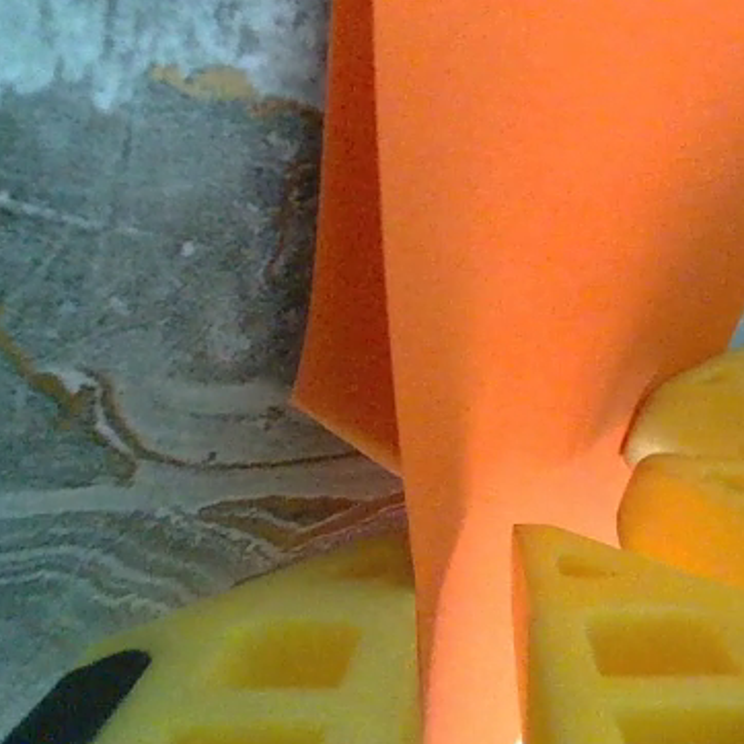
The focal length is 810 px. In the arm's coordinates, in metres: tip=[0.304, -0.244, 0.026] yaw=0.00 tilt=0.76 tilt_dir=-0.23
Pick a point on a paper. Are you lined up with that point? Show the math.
Paper: pixel (613, 81)
Spot straight below the gripper: (399, 504)
Offset right in the image ≈ 0.029 m
Offset up in the image ≈ 0.049 m
Image right, in the arm's axes = (cos(yaw), sin(yaw)) = (cos(0.00), sin(0.00)) = (1.000, 0.000)
Image up, in the arm's axes = (-sin(yaw), cos(yaw)) = (0.000, 1.000)
Move = offset right × image right + offset up × image up = 0.029 × (1.000, 0.000) + 0.049 × (0.000, 1.000) = (0.029, 0.049) m
Goal = tip + move = (0.304, -0.244) + (0.029, 0.049) = (0.333, -0.195) m
Length of the move = √(0.029² + 0.049²) = 0.057 m
Lined up (within 0.02 m)? 0.057 ≥ 0.02, so no
